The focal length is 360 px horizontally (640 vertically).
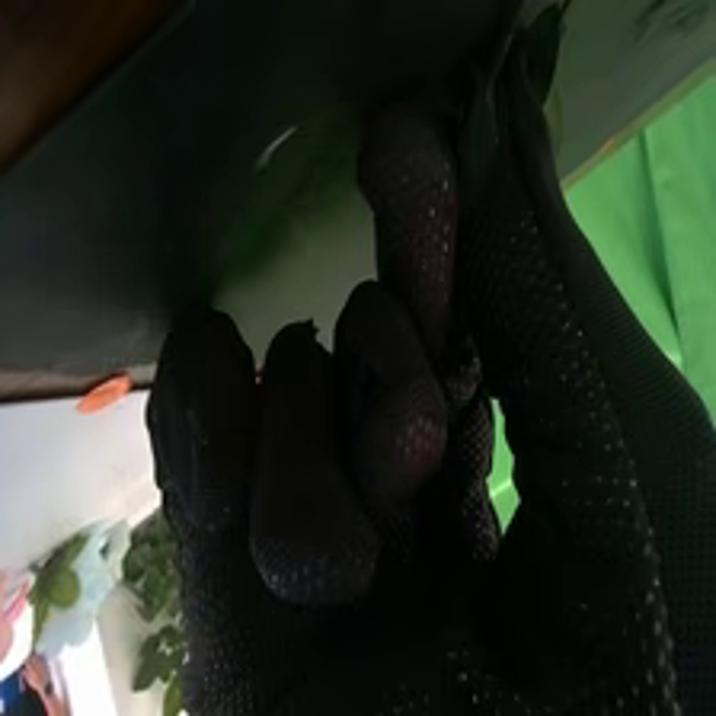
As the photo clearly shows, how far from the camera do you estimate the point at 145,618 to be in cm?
280.0

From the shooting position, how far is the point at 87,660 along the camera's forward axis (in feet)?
8.15

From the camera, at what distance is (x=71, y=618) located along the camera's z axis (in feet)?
0.74

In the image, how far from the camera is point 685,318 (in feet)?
3.43

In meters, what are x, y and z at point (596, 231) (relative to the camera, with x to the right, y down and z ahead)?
(0.709, -0.210, 1.082)

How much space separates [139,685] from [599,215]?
335.2cm

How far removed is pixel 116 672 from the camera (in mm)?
2614

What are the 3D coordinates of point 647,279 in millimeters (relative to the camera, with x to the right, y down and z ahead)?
(855, -128, 1070)

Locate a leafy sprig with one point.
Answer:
[544, 52]

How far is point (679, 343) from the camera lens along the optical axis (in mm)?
1057

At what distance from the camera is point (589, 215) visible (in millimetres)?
1084

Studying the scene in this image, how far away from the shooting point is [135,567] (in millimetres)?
2777

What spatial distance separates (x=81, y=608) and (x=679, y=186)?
1.42 m

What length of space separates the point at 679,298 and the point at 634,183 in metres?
0.23

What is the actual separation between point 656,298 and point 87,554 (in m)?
1.36
